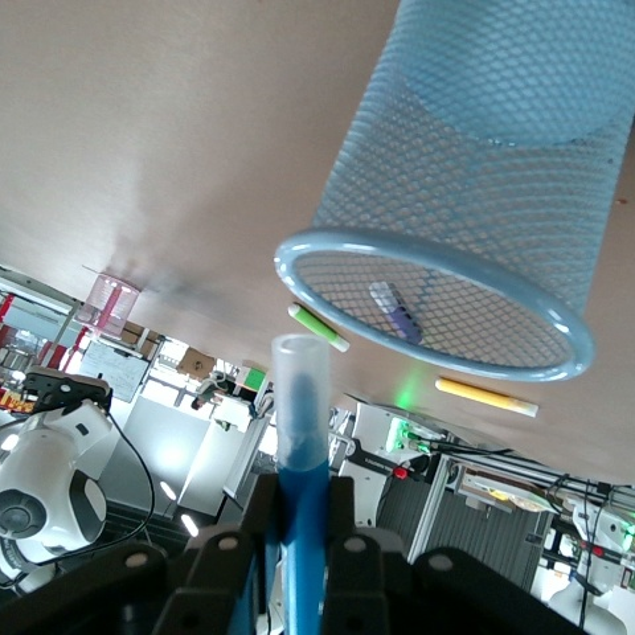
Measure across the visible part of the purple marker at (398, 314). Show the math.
Real size ≈ 2.7 cm
Edges: (377, 282), (418, 343)
Apparent size = √((418 - 377)² + (343 - 282)²) = 73 px
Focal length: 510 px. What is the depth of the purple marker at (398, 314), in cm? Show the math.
Depth = focal length × real size / apparent size = 510 × 2.7 / 73 = 18.9 cm
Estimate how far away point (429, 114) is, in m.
0.12
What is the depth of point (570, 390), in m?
0.51
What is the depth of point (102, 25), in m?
0.23
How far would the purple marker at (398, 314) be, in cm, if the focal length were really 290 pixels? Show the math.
Depth = focal length × real size / apparent size = 290 × 2.7 / 73 = 10.7 cm
